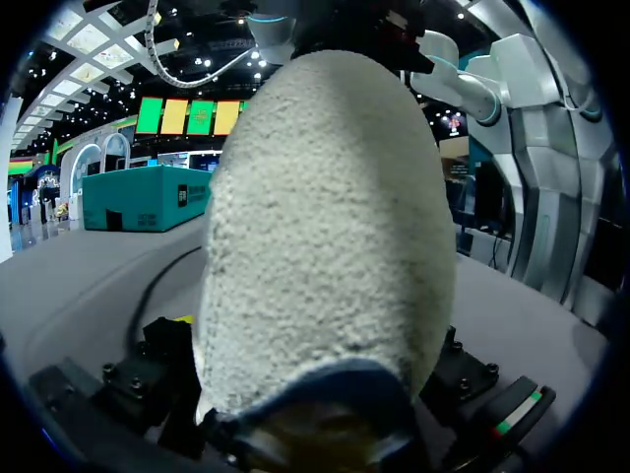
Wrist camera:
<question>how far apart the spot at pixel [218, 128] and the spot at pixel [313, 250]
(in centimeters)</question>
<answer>560.9 cm.</answer>
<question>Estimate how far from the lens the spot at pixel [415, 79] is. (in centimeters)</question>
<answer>34.3 cm.</answer>
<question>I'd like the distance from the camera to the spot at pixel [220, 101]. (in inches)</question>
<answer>167.2 in.</answer>
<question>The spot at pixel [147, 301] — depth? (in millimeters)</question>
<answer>140 mm.</answer>
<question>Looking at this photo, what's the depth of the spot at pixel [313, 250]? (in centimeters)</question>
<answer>4.8 cm.</answer>
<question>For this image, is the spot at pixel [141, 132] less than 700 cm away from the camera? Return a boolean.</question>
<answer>True</answer>
